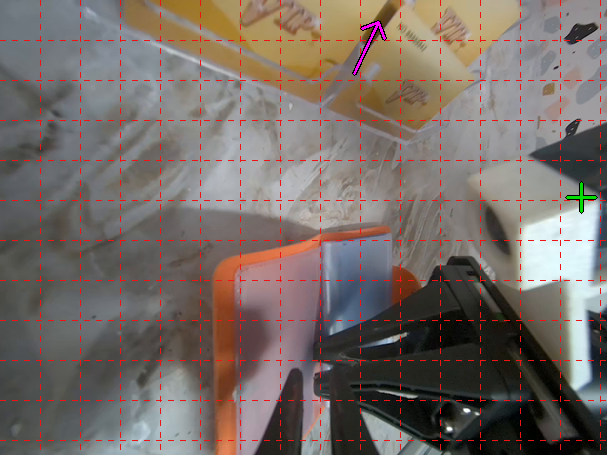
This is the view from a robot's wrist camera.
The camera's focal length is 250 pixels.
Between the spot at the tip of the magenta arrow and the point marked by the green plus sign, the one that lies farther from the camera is the spot at the tip of the magenta arrow.
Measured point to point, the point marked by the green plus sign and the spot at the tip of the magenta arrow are 10.9cm apart.
